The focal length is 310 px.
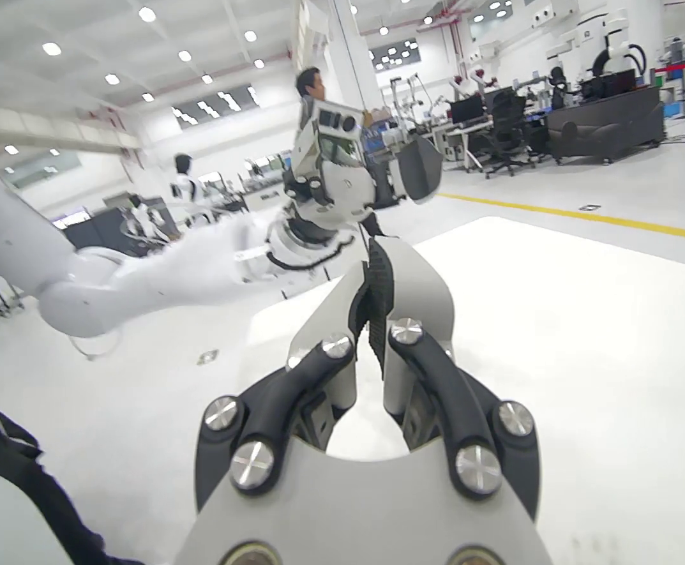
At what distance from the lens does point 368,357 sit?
0.42 metres

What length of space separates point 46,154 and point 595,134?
7.92 meters

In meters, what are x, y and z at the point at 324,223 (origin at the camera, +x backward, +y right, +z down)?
(-0.310, -0.018, -0.062)

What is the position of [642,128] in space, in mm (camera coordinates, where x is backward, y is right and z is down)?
(-2558, 2907, -1472)

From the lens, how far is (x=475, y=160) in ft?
12.63

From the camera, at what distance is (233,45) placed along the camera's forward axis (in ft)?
15.37

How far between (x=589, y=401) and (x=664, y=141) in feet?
13.91

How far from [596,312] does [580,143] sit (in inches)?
139.96

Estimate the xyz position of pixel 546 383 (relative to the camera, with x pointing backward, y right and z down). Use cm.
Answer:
(-27.7, 18.9, 9.3)

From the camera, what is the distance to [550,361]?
0.30 m

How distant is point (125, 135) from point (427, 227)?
6006 mm

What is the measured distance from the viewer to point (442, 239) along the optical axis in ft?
2.27

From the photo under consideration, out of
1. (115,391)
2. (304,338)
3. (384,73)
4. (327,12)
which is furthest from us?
(384,73)

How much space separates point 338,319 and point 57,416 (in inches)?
109.73

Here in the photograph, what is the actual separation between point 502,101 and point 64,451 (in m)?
4.92

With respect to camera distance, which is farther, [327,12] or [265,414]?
[327,12]

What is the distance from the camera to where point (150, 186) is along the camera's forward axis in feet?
18.79

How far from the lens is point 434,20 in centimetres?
511.0

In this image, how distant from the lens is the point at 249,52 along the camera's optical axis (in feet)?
16.52

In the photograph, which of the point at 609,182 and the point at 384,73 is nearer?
the point at 609,182

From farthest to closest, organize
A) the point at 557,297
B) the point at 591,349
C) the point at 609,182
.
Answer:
1. the point at 609,182
2. the point at 557,297
3. the point at 591,349

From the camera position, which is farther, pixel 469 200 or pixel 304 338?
pixel 469 200

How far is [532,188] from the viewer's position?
2.85 meters
